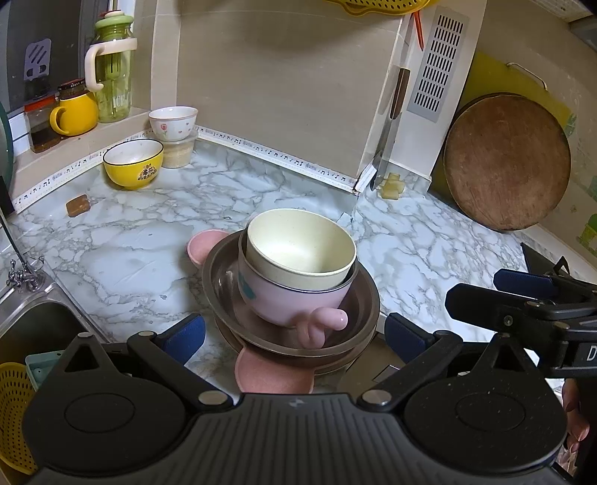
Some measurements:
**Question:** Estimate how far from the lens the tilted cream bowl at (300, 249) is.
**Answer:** Maybe 33.6 centimeters.

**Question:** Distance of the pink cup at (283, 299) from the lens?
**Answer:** Roughly 24.5 centimeters from the viewpoint.

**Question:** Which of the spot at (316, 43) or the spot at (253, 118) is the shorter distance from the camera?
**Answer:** The spot at (316, 43).

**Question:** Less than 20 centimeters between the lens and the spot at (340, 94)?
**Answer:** No.

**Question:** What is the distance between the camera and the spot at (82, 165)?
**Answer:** It's roughly 43.5 centimeters from the lens.

